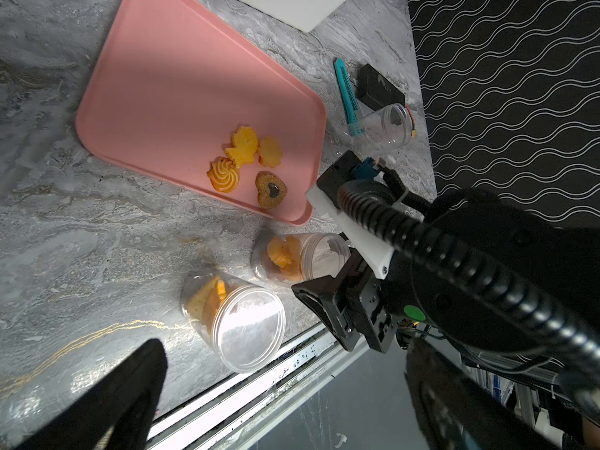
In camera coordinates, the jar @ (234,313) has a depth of 199 mm.
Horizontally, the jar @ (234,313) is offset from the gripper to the left.
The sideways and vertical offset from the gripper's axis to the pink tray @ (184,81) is 125 mm left and 83 mm up.
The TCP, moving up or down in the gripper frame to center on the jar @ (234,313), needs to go 68 mm down.
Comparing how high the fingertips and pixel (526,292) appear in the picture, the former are lower.
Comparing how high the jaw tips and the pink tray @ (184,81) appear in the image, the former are lower.
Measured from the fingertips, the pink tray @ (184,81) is 316 mm away.
